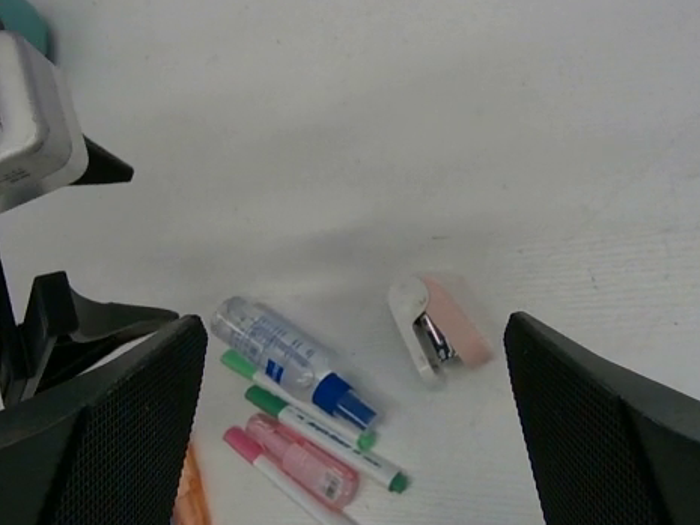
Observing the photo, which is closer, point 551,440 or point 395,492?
point 551,440

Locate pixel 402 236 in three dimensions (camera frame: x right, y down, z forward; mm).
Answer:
(35, -17, 392)

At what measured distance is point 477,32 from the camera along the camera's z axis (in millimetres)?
399

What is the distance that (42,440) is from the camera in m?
0.078

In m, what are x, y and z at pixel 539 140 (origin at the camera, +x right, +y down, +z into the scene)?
(0.120, -0.077, 0.369)

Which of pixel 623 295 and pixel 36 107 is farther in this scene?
pixel 623 295

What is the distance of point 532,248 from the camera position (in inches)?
14.13

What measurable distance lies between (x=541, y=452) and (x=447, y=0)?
36.7 cm

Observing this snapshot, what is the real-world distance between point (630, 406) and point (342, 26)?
41.1 centimetres

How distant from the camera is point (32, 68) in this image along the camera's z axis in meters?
0.164

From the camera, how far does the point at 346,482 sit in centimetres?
36.5

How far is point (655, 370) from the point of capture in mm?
321

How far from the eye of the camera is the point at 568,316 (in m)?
0.343

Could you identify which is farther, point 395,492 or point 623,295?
point 395,492

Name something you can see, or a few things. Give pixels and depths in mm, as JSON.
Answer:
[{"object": "bottle", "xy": [289, 355], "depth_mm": 379}, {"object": "stapler", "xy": [440, 325], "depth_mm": 347}]

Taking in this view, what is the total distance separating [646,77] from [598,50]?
35mm

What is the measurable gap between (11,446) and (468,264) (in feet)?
1.052

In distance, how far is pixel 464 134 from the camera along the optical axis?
38.9 cm
